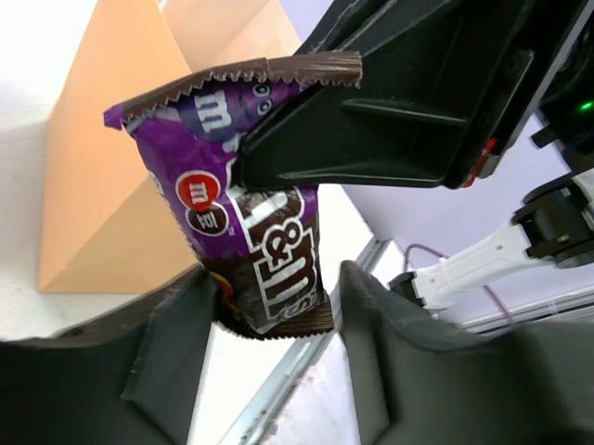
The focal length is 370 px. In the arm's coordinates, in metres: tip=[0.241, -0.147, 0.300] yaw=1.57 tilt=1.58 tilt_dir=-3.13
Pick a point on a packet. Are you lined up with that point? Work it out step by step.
Packet: pixel (254, 240)
Spot straight below the gripper: (60, 401)
Offset right in the picture ≈ -0.027 m (as if seen from straight overhead; perspective puts the point's pixel right of the landing spot)
Offset up in the picture ≈ -0.013 m (as if seen from straight overhead; perspective puts the point's pixel above the landing spot)
Picture right, in the arm's axes = (cos(yaw), sin(yaw)) = (cos(1.57), sin(1.57)) = (0.001, 1.000)
Picture up, in the arm's axes = (-sin(yaw), cos(yaw)) = (-1.000, 0.001)
Move = offset right × picture right + offset up × picture up = -0.027 × (0.001, 1.000) + (-0.013) × (-1.000, 0.001) = (0.013, -0.027) m
Target = tip + move = (0.241, -0.147) + (0.013, -0.027) = (0.254, -0.174) m
Length of the move = √(0.013² + (-0.027)²) = 0.030 m
Lined up (within 0.02 m)? 0.030 ≥ 0.02, so no
